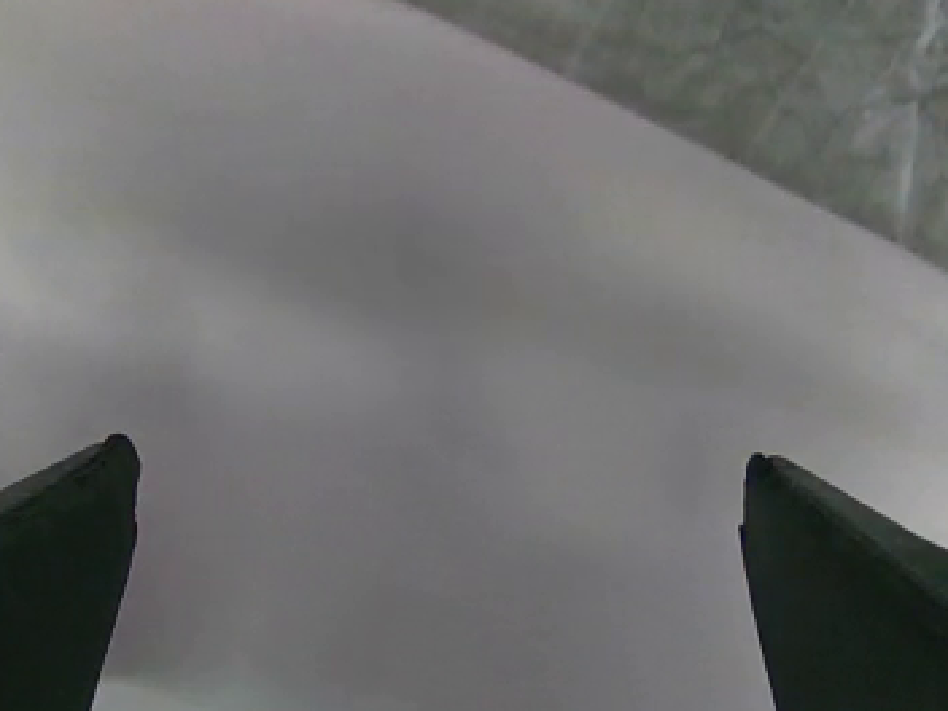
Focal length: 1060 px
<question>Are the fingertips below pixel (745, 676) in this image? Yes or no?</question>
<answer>No</answer>
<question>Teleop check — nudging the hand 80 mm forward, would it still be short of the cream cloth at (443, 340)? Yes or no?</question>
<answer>No</answer>
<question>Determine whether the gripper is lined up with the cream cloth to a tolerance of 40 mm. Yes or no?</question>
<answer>Yes</answer>
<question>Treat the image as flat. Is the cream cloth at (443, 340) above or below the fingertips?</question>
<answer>Above</answer>
